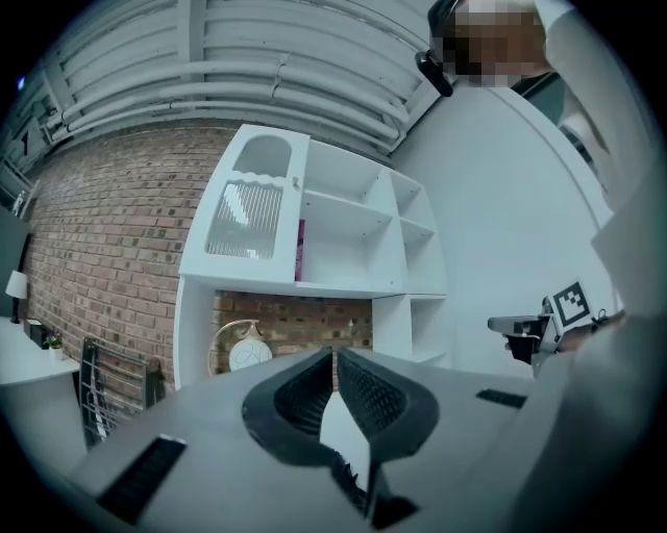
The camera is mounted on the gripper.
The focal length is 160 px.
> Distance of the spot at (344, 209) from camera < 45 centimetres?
no
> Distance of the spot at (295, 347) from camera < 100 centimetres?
yes
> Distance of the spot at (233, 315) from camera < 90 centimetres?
yes
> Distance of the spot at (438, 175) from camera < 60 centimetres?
no
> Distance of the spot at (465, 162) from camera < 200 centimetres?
yes
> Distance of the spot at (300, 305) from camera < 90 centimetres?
yes
